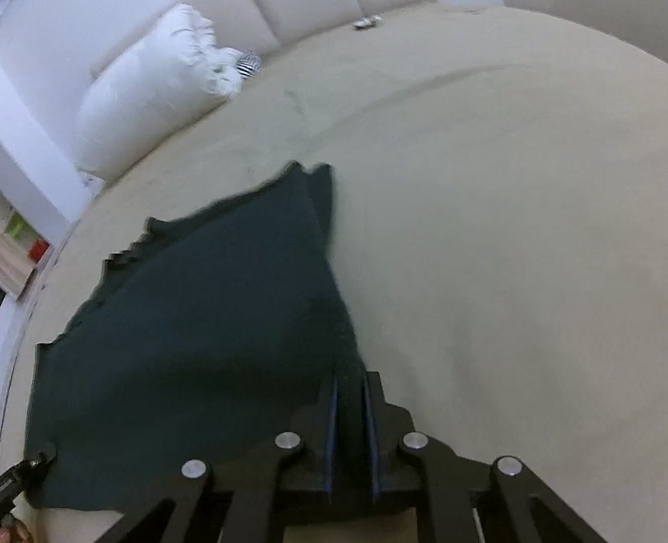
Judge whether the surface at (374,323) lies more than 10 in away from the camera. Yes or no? no
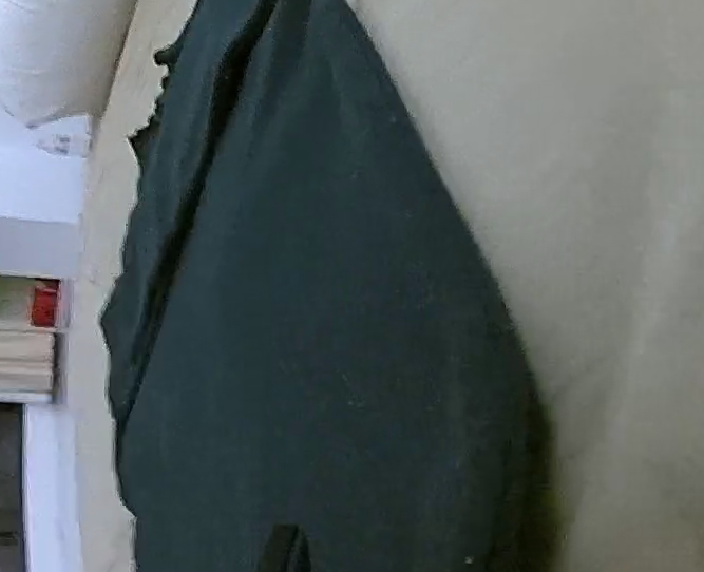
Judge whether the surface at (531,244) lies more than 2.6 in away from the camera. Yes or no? yes
